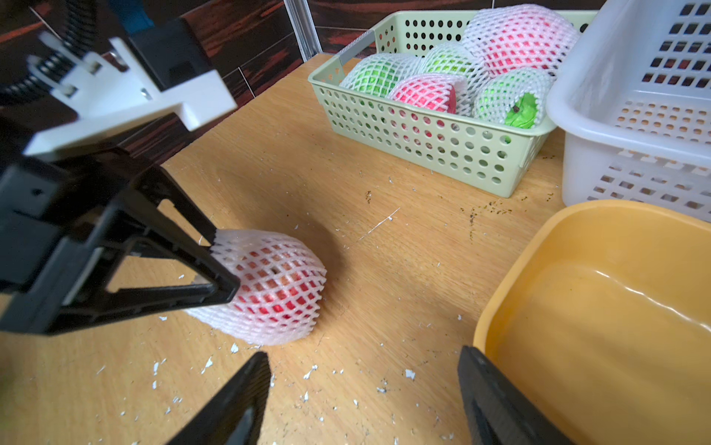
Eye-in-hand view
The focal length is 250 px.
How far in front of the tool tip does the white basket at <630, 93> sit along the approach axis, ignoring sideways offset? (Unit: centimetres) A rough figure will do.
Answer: About 26 centimetres.
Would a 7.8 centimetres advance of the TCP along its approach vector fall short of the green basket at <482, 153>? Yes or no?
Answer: Yes.
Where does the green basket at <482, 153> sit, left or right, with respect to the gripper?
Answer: Right.
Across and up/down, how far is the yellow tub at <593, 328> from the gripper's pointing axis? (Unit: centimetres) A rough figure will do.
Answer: Right by 16 centimetres, down by 5 centimetres.
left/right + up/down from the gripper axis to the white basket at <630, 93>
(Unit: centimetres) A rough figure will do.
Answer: Right by 31 centimetres, up by 8 centimetres.
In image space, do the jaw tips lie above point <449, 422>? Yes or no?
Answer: Yes.
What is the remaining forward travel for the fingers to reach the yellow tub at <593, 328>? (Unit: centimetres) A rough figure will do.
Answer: About 6 centimetres.
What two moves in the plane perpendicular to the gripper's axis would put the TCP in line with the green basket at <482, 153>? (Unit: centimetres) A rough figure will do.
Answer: Right by 11 centimetres, up by 4 centimetres.
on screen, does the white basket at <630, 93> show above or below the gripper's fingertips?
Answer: Above.
